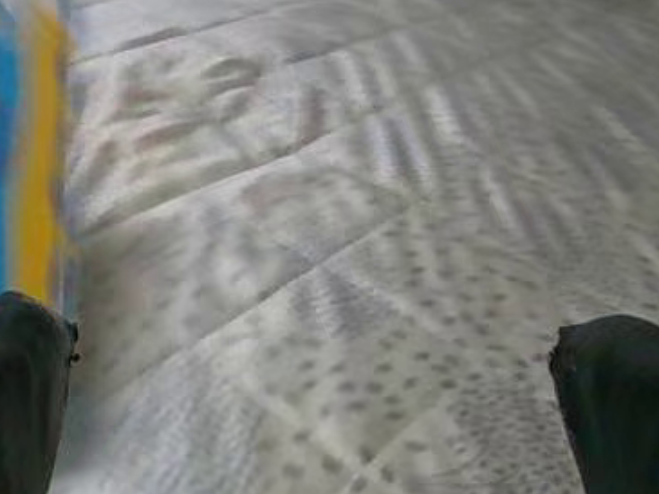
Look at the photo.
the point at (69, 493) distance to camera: 10.3 inches.
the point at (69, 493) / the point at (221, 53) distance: 17.3 inches.
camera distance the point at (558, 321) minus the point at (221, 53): -8.7 inches.
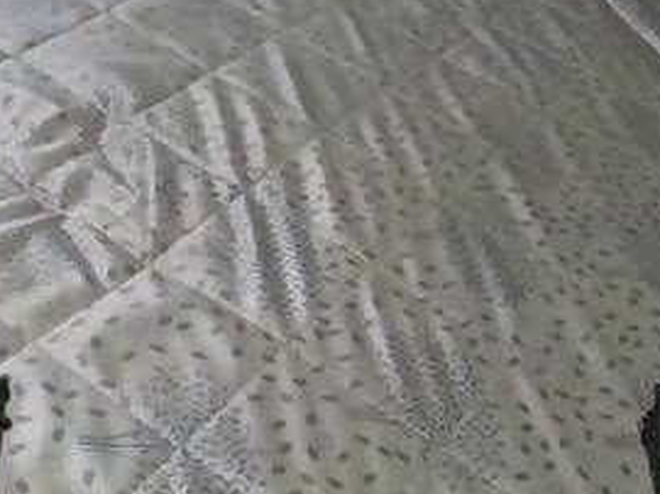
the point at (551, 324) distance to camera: 25.0 inches.
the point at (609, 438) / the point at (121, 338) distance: 11.2 inches.
